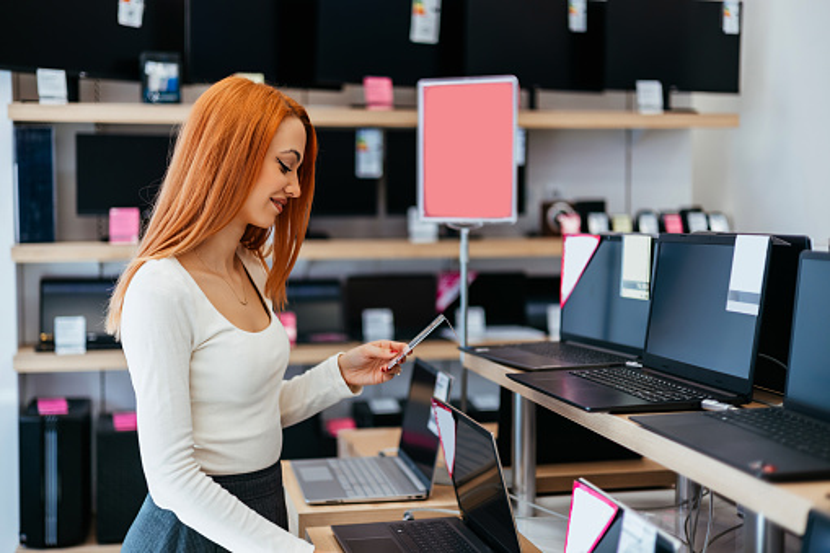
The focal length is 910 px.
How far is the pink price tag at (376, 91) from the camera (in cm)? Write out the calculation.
Endpoints: (378, 76), (378, 109)
Physical size: about 13.2 cm
Size in the image = 109 - 76 = 33 px
Distance = focal length * physical size / size in the image = 910 * 13.2 / 33 = 364.0 cm
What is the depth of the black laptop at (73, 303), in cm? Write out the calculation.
Endpoints: (35, 346), (120, 346)
Physical size: about 32.9 cm
Size in the image = 120 - 35 = 85 px
Distance = focal length * physical size / size in the image = 910 * 32.9 / 85 = 352.2 cm
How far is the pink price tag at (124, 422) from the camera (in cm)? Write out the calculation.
Endpoints: (112, 421), (137, 421)
Physical size: about 9.6 cm
Size in the image = 137 - 112 = 25 px
Distance = focal length * physical size / size in the image = 910 * 9.6 / 25 = 349.4 cm
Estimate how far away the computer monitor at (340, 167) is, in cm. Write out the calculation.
Endpoints: (344, 128), (344, 216)
Physical size: about 36.1 cm
Size in the image = 216 - 128 = 88 px
Distance = focal length * physical size / size in the image = 910 * 36.1 / 88 = 373.3 cm
